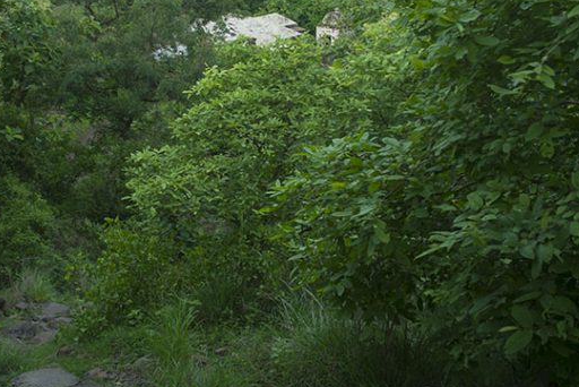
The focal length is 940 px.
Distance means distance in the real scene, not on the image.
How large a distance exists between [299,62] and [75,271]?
3.45 meters

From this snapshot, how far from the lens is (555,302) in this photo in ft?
10.6

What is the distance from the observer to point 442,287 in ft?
12.1

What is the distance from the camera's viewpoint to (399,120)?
219 inches

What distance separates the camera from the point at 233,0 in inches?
578

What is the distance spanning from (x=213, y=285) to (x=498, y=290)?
312 cm

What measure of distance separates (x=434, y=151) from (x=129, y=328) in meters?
3.19

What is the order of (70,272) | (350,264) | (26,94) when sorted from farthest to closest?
(26,94) > (70,272) > (350,264)

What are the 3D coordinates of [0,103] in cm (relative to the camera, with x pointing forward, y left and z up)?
(1138, 355, 110)

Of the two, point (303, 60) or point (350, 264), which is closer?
point (350, 264)

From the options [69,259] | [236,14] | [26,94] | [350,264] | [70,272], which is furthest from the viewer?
[236,14]

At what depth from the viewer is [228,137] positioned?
6569 mm

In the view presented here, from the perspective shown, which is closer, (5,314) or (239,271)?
(239,271)

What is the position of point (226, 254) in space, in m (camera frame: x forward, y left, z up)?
(6.35, 0.42, -0.40)

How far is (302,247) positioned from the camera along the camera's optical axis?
172 inches

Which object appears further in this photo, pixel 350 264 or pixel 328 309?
pixel 328 309

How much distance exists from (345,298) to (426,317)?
49 cm

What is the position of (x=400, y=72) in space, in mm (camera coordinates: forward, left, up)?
(4864, -572, 621)

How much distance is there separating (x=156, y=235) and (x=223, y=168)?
2.41 ft

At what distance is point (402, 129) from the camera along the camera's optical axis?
409 cm

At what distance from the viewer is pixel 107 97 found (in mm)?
11990

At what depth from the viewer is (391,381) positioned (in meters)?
4.37

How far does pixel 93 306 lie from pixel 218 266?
36.7 inches
